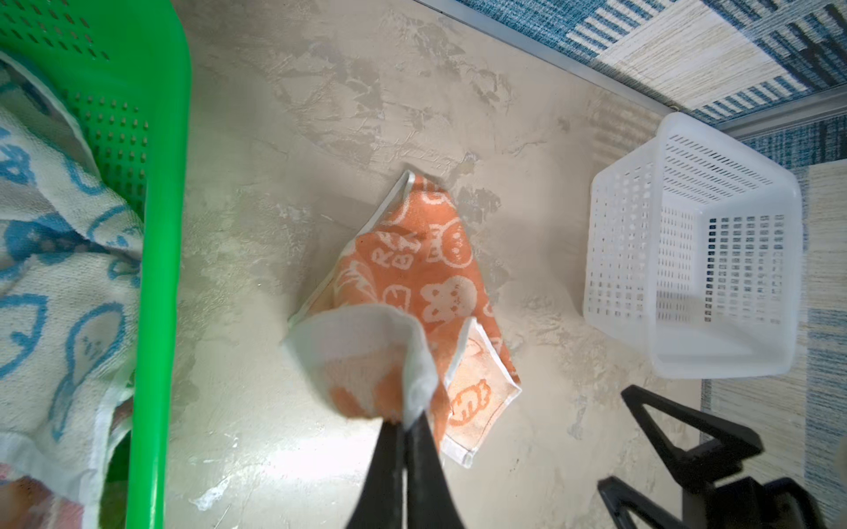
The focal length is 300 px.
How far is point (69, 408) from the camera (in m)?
0.15
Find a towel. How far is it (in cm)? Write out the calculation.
Location: (72, 236)
Opposite edges: (71, 115), (71, 501)
Span in pixels = 501 − 115 = 386 px
True span ≈ 22.3 cm
Depth = focal length × true span / span in pixels = 300 × 22.3 / 386 = 17.3 cm
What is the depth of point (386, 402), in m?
0.09
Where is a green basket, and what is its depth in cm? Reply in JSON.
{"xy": [107, 48], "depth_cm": 19.6}
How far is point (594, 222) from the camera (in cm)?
40.2
